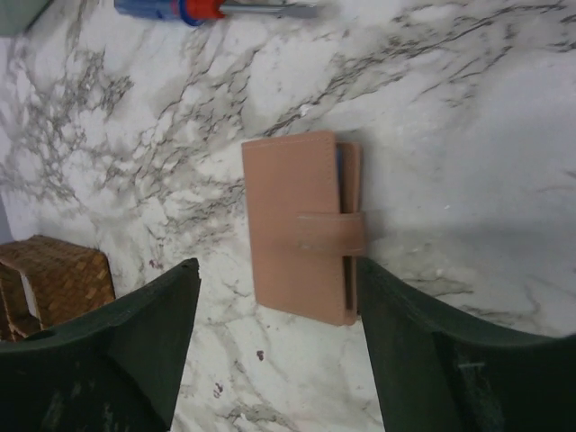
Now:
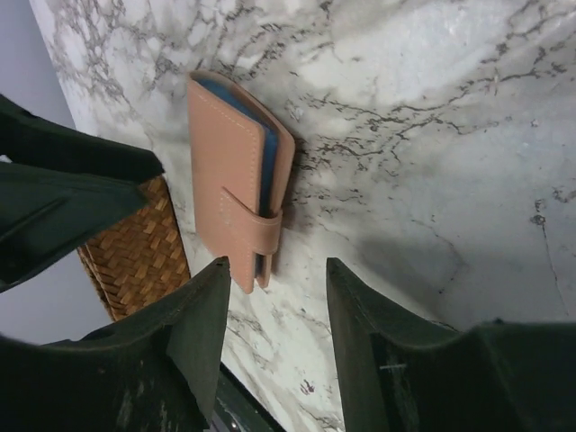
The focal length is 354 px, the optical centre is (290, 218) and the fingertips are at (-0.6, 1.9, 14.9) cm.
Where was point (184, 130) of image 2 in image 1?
[126, 212]
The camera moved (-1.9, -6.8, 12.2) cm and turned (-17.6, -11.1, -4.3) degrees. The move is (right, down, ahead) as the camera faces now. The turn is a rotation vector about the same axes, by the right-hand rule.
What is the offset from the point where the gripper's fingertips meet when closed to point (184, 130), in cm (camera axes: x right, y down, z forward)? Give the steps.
Same point in image 1: (126, 212)
Lens distortion: small
Without the rotation = (126, 212) rotated by (17.6, 11.1, 4.3) degrees = (202, 93)
Disparity in y = 93 - 130 = -37 px
Pixels from centre = 93 - 218 = -125 px
Depth = (focal length × move down - pixels from centre × move ahead) / disparity = (354 × (-6.8) - (-125) × 12.2) / (-37) = (-2407.2 - (-1525)) / (-37) = -882.2 / (-37) = 23.8 cm
Right of the camera = (x - centre x) × depth / focal length = (184 - 290) × 23.8 / 354 = -7.1 cm
Down from the camera = (y - centre y) × depth / focal length = (130 - 218) × 23.8 / 354 = -5.9 cm
From the fingertips = (right, down, depth) - fingertips = (-7.1, -5.9, 23.8) - (-0.6, 1.9, 14.9) = (-6.5, -7.8, 8.9) cm
Would the fingertips close on that exact spot? no
